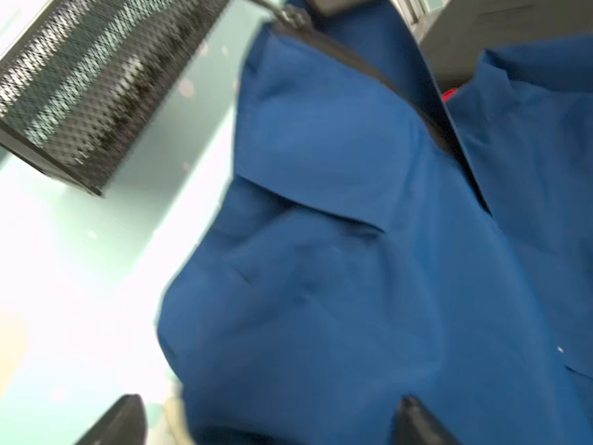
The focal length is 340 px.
- How far is it from the spot at pixel (290, 178) over to the spot at pixel (400, 40)?
(a) 60 mm
(b) 42 mm
- (a)
- How much distance separates the camera from the spot at pixel (326, 202)?
(a) 118 mm
(b) 465 mm
(c) 187 mm
(d) 295 mm
- (a)
- Tell me the distance from the viewpoint to the spot at pixel (290, 178).
(a) 123 mm
(b) 177 mm
(c) 365 mm
(d) 254 mm
- (a)
- Judging by depth only, is the spot at pixel (63, 261) nearer to the viewer than the spot at pixel (400, 40)?
(a) No
(b) Yes
- (a)
- Find the distance between the spot at pixel (243, 85) and the camera.
(a) 58 mm
(b) 12 mm
(c) 27 mm
(d) 125 mm
- (d)
- depth from camera for the spot at pixel (569, 173)
(a) 294 mm
(b) 154 mm
- (a)
- Give me the range from the camera to the spot at pixel (351, 150).
(a) 212 mm
(b) 119 mm
- (b)
